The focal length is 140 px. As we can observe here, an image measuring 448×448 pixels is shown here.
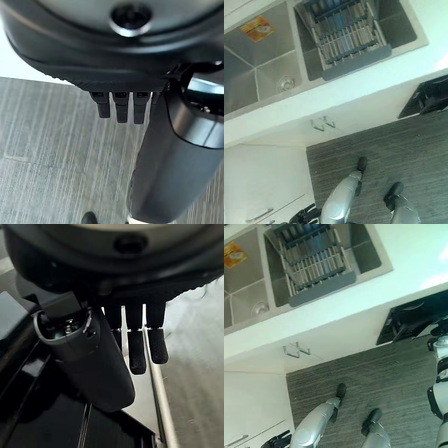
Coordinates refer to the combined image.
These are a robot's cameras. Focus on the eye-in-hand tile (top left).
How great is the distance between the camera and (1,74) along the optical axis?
810mm

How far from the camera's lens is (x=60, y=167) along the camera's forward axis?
26.07 inches

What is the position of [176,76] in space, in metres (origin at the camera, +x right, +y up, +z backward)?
(0.028, 0.015, -0.059)

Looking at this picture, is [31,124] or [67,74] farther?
[31,124]

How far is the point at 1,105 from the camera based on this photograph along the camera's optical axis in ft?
2.549

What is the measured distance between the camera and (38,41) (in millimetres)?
57

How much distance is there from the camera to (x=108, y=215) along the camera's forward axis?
58.6 centimetres

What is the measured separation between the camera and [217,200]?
20.67 inches

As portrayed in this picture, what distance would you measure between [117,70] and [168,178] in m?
0.052

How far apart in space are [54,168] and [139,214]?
0.680m

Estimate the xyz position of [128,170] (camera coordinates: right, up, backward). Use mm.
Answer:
(73, -255, -603)

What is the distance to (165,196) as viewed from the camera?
0.062m

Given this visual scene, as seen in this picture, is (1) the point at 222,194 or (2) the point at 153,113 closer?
(2) the point at 153,113

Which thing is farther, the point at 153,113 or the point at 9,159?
the point at 9,159

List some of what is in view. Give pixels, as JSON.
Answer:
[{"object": "grey wood-grain floor", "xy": [46, 153]}]

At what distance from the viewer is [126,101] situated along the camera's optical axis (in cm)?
14.3

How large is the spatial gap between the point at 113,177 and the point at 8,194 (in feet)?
1.565

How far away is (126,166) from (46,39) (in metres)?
0.620
